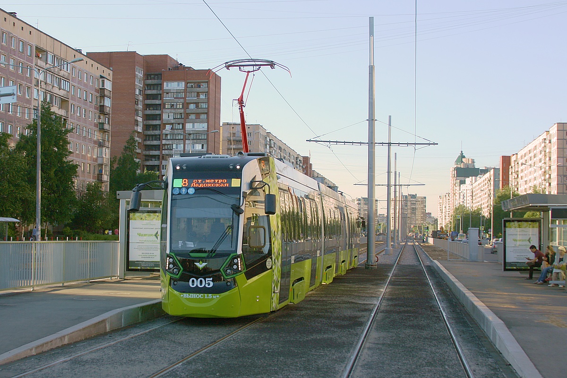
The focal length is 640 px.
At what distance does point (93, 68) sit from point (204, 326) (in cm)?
7163

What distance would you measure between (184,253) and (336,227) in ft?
36.4

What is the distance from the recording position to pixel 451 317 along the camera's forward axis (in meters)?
13.2

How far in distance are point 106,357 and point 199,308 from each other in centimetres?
264

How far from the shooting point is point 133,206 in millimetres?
11531

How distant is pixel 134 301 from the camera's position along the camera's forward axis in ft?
44.0

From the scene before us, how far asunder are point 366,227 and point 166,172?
868 inches

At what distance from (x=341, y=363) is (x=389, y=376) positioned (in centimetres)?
87

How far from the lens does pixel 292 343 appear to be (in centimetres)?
960

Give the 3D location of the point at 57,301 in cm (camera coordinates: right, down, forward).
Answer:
(-478, 239, 1359)

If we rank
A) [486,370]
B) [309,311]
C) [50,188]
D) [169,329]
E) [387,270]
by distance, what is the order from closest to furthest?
[486,370]
[169,329]
[309,311]
[387,270]
[50,188]

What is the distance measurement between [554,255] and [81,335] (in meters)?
16.2

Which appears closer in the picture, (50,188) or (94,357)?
(94,357)

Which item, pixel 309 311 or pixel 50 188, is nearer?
pixel 309 311

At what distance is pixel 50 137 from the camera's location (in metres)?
50.6

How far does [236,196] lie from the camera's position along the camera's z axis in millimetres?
11305

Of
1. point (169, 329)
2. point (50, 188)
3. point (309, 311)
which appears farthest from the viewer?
point (50, 188)

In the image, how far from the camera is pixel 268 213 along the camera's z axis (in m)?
11.0

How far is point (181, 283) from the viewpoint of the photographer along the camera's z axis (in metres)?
11.0

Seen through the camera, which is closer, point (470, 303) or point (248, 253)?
point (248, 253)

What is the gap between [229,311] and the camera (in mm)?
10820

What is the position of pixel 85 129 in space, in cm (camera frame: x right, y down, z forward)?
(-2321, -696, 7525)

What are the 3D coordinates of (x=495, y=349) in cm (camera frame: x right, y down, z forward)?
(319, 241, 962)
